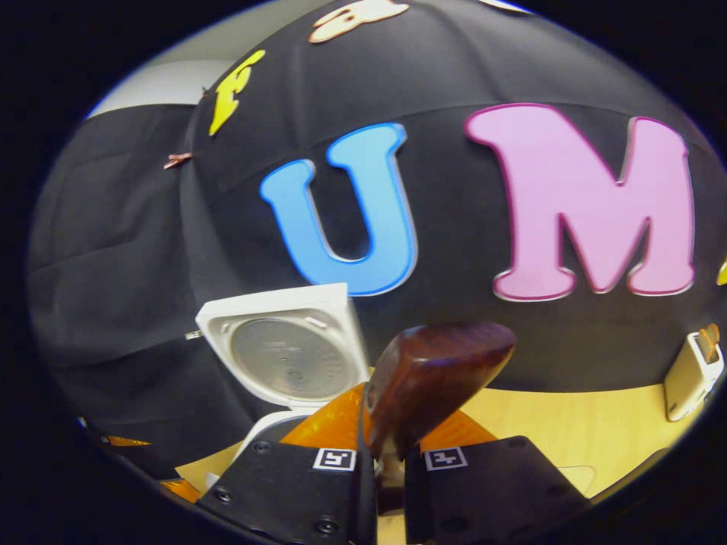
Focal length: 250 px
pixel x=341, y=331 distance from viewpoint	10.4 inches
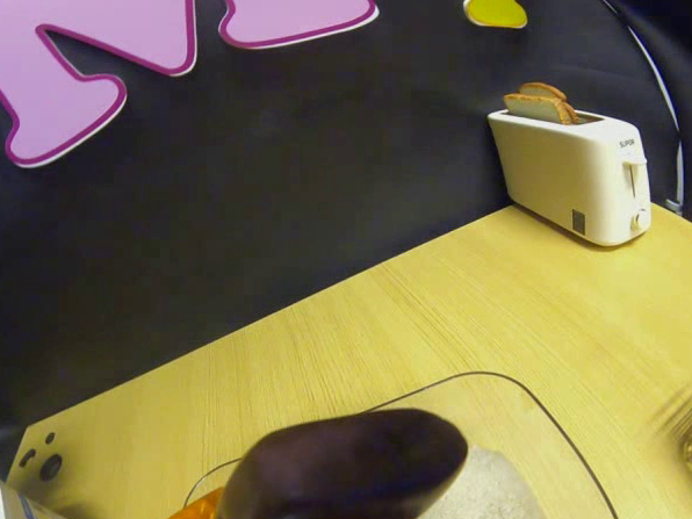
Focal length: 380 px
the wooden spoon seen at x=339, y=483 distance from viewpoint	1.9 inches
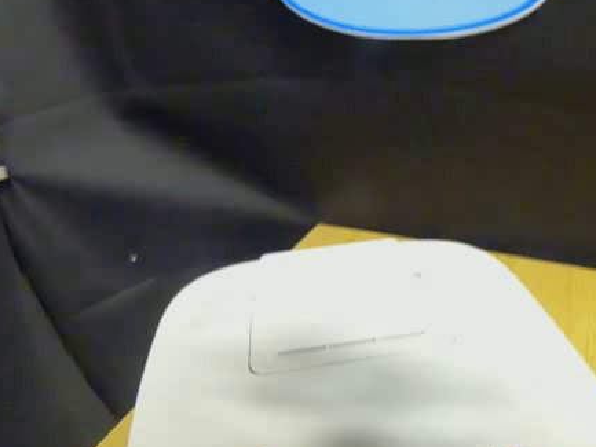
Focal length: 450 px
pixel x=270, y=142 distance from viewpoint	22.2 inches
